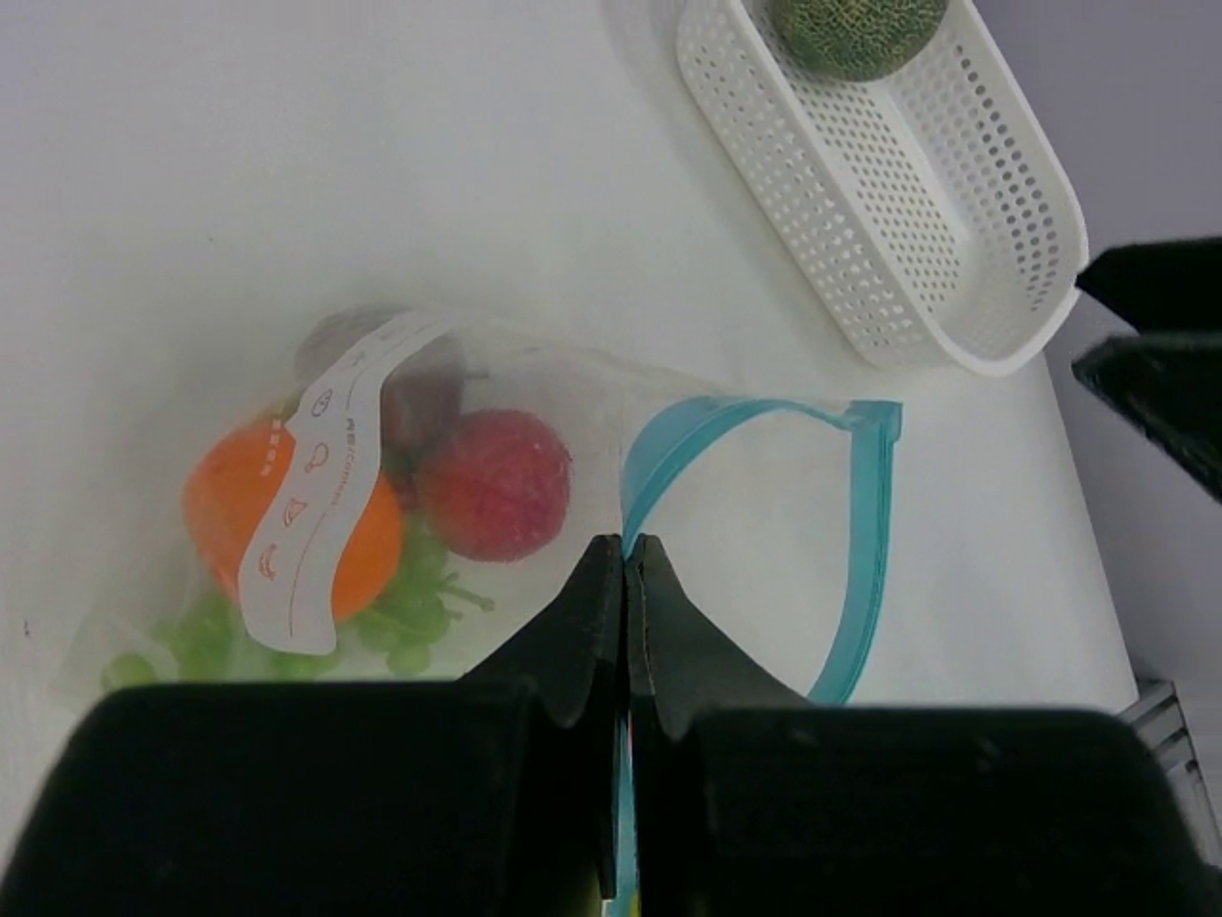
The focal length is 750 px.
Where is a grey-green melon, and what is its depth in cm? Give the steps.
Location: (854, 27)
Edges: (781, 41), (928, 41)
Size in pixels = 928 - 781 = 147 px
Physical size ≈ 10.0 cm
Depth = focal length × physical size / size in pixels = 750 × 10.0 / 147 = 51.0 cm
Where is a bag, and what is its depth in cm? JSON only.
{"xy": [516, 383], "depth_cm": 40.2}
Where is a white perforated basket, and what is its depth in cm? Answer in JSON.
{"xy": [955, 249], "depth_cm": 62.6}
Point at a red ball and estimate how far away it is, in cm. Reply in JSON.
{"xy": [499, 486], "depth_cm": 33.1}
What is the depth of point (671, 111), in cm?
50.3
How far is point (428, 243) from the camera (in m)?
0.403
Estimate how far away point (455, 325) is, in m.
0.395
